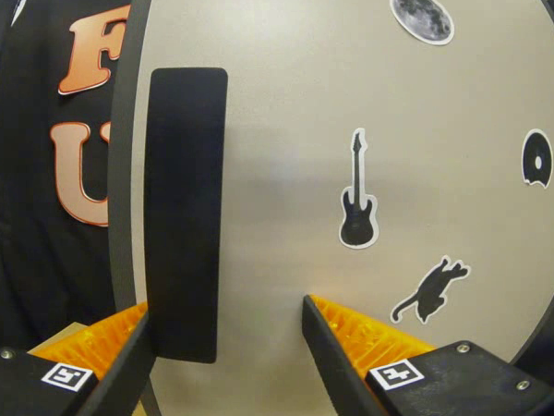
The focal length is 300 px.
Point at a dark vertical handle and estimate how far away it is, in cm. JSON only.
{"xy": [186, 99], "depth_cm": 10.8}
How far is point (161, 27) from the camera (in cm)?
14.6
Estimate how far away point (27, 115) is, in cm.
77.2
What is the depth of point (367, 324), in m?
0.109
